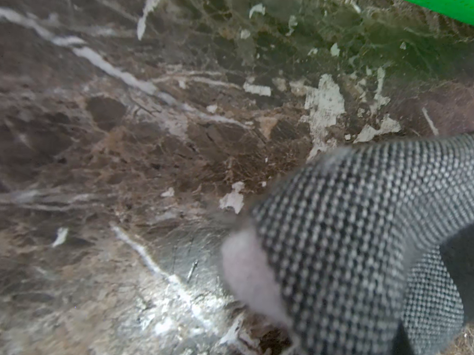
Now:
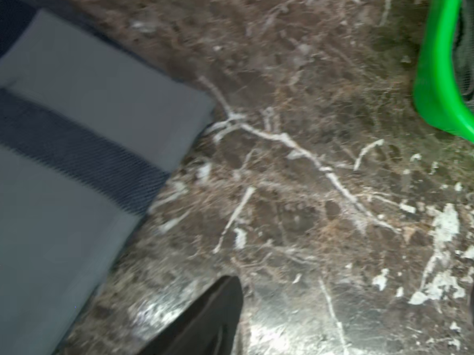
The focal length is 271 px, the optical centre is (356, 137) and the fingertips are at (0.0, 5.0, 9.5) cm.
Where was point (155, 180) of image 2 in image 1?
out of view
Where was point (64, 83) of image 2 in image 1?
out of view
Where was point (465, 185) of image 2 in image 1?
[345, 46]
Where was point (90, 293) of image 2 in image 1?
out of view
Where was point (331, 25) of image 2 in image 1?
out of view
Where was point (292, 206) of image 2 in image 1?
[3, 118]
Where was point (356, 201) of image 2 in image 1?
[155, 91]
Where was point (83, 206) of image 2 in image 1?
out of view
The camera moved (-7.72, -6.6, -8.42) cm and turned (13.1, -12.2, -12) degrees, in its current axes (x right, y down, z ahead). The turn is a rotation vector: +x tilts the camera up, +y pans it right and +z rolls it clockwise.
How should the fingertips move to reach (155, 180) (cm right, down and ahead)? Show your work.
Same point in image 1: out of view, so can't triangulate
Estimated depth ≈ 20.4 cm
Right of the camera ≈ -15.2 cm
Down from the camera ≈ 3.1 cm
Offset = (right, down, depth) - fingertips = (-15.2, 3.1, 20.4) - (0.0, 5.0, 9.5) = (-15.2, -1.9, 10.9) cm
Would closing now pinch that exact spot? no
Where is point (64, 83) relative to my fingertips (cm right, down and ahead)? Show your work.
Same point in image 1: out of view, so can't triangulate
Estimated depth ≈ 20.4 cm
Right of the camera ≈ -22.1 cm
Down from the camera ≈ -3.9 cm
Offset = (right, down, depth) - fingertips = (-22.1, -3.9, 20.4) - (0.0, 5.0, 9.5) = (-22.1, -8.9, 10.9) cm
Would closing now pinch that exact spot? no
